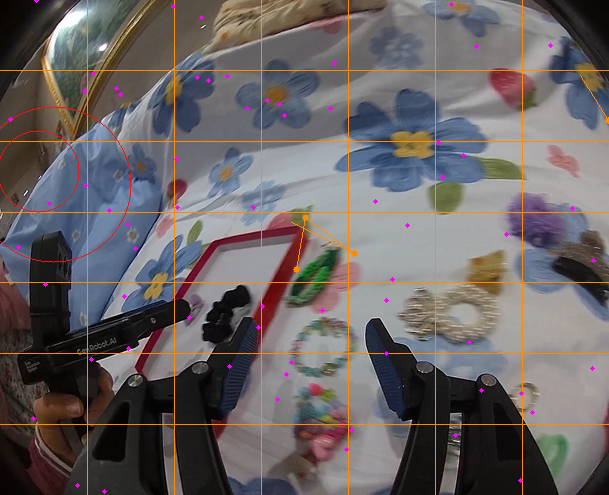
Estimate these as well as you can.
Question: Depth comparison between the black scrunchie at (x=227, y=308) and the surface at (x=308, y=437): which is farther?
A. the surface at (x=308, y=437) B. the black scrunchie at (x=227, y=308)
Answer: B.

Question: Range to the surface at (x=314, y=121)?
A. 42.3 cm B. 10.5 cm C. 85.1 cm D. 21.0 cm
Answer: A.

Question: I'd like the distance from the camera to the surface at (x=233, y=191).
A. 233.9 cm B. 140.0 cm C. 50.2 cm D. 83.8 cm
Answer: C.

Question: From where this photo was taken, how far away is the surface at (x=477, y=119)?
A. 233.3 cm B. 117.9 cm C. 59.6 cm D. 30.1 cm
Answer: D.

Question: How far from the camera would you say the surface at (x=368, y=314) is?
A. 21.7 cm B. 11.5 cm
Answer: A.

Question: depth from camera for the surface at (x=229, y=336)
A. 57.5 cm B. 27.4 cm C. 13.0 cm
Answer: B.

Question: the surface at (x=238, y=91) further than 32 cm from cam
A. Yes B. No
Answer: A.

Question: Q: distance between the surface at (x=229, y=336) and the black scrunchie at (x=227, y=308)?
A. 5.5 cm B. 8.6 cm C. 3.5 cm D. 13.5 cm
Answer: C.

